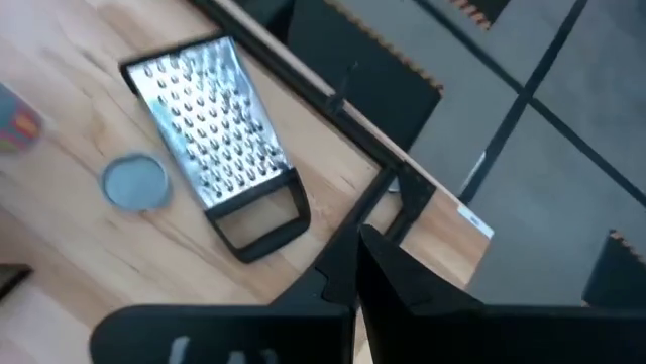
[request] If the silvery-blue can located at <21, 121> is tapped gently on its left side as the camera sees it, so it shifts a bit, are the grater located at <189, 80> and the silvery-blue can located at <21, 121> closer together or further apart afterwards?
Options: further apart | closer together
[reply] closer together
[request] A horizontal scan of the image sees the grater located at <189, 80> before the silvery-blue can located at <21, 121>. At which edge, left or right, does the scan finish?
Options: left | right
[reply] left
